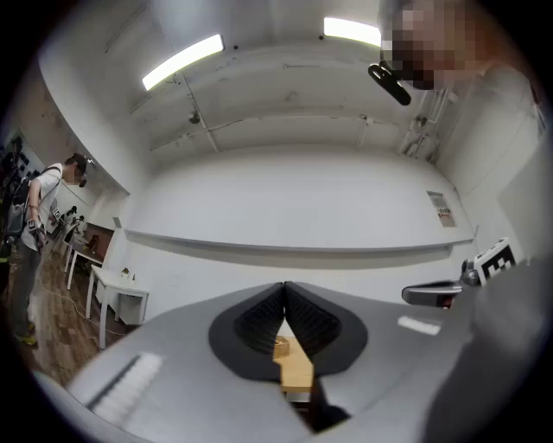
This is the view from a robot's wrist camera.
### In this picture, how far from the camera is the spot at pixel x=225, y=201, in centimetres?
About 136.3 cm

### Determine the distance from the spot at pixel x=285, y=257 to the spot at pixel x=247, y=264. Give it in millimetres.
About 359 mm

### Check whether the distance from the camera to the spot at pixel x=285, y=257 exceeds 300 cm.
No

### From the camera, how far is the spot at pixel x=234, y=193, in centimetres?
About 140.5 cm

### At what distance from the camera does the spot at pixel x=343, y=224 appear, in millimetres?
About 1070 mm

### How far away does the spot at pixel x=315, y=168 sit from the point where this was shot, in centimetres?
About 146.4 cm

